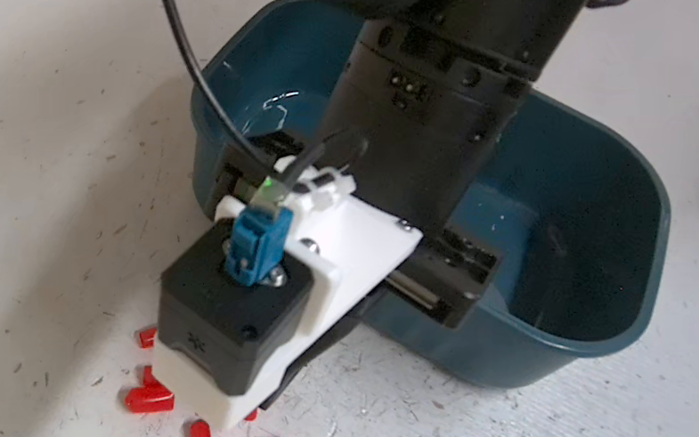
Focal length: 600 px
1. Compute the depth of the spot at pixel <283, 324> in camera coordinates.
15.3 cm
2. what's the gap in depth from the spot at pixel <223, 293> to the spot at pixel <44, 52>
24.5 cm
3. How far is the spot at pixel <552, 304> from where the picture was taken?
39.8 cm
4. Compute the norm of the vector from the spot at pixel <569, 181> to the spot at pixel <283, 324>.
30.9 cm
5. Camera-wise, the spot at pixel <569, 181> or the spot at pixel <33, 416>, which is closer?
the spot at pixel <33, 416>
